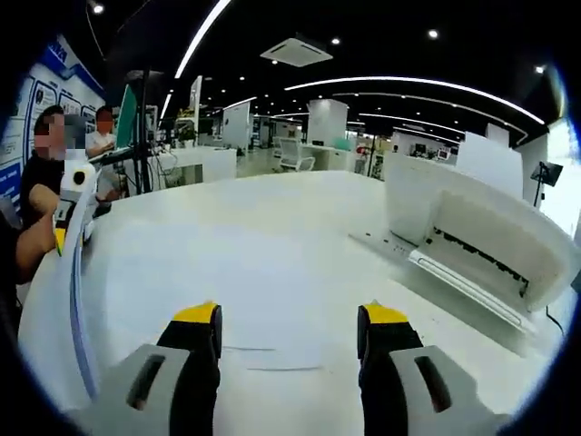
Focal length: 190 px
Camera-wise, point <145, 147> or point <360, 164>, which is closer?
Pretty sure it's point <145, 147>.
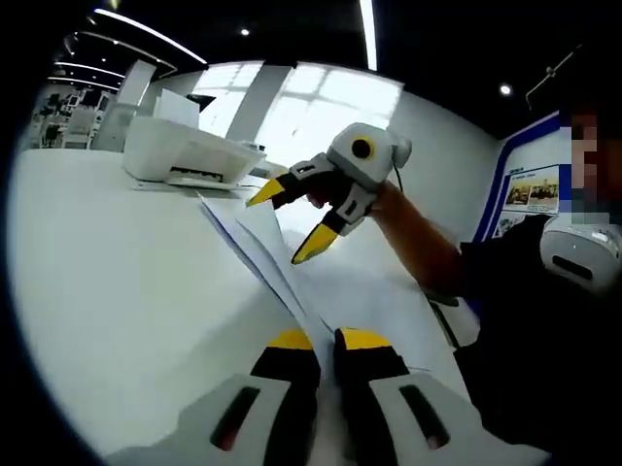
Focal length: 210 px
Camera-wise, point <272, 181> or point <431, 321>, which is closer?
Pretty sure it's point <272, 181>.
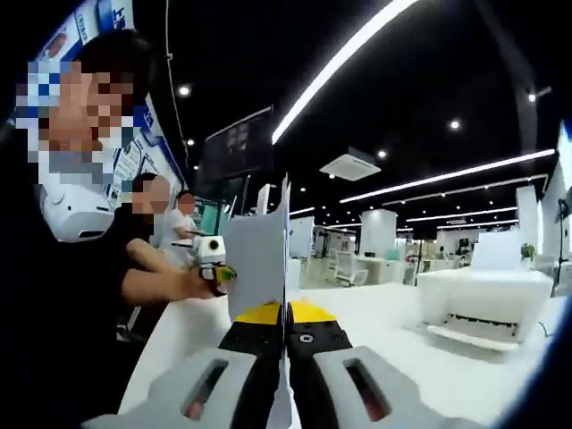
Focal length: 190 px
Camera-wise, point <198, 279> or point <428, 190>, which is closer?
Pretty sure it's point <198, 279>.
